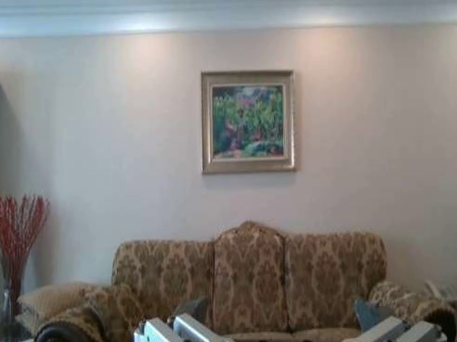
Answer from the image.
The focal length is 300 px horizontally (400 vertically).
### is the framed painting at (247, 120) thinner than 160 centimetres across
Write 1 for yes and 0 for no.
1

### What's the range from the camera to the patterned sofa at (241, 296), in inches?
88.2 inches

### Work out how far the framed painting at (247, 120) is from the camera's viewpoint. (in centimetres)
265.8 centimetres

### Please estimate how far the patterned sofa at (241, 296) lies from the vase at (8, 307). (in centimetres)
181.0 centimetres

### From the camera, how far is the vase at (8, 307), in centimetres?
231.5 centimetres

